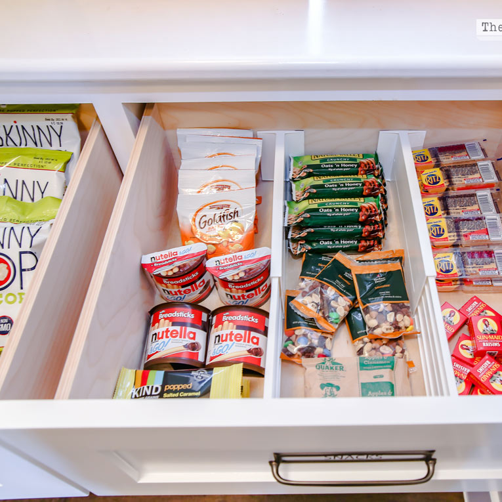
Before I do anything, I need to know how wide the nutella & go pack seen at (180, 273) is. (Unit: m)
0.094
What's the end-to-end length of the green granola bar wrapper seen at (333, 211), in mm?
135
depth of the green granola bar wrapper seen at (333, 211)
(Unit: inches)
30.1
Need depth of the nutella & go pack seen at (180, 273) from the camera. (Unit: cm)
68.7
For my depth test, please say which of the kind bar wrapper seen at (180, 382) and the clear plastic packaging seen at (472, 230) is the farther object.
clear plastic packaging
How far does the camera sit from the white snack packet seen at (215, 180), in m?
0.749
